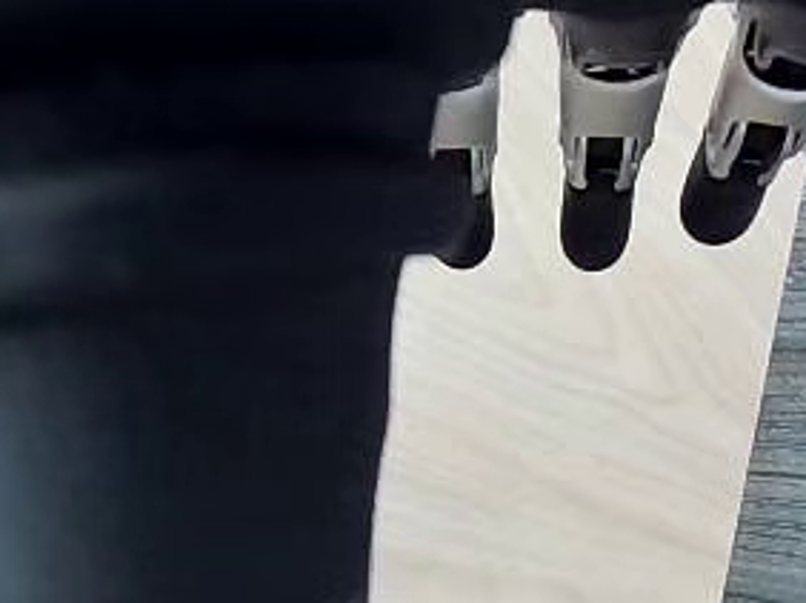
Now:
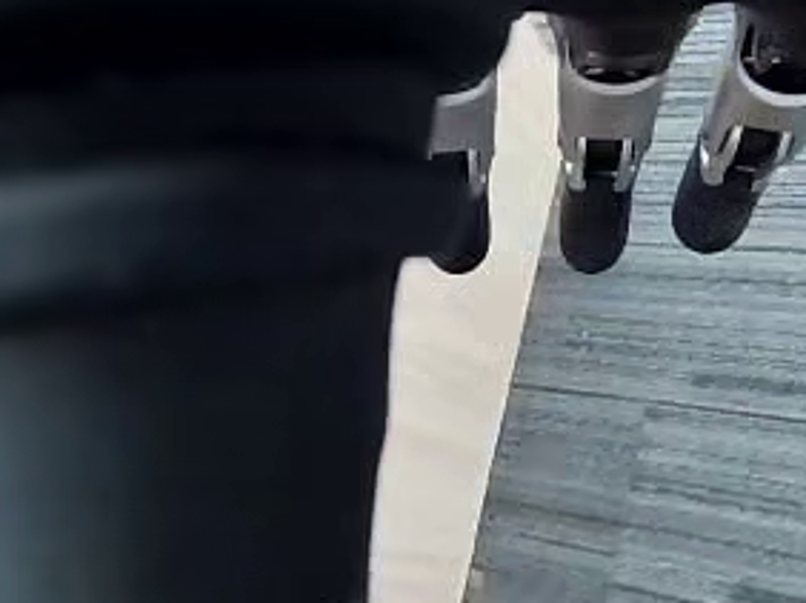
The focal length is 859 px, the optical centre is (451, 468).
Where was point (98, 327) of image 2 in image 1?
on the gripper
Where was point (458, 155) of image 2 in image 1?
on the gripper
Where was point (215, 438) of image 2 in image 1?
on the gripper
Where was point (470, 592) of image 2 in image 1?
out of view
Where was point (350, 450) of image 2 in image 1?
on the gripper
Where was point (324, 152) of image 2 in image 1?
on the gripper
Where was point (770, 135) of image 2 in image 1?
on the gripper
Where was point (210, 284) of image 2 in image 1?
on the gripper
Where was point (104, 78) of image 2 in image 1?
on the gripper
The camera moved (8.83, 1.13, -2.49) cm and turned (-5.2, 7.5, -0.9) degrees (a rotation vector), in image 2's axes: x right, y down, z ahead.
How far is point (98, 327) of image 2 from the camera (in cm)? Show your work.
Match in image 1: it moves with the camera, so can't triangulate
Depth ~ 4.7 cm
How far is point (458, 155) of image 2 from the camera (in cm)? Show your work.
Match in image 1: it moves with the camera, so can't triangulate
Depth ~ 12.1 cm
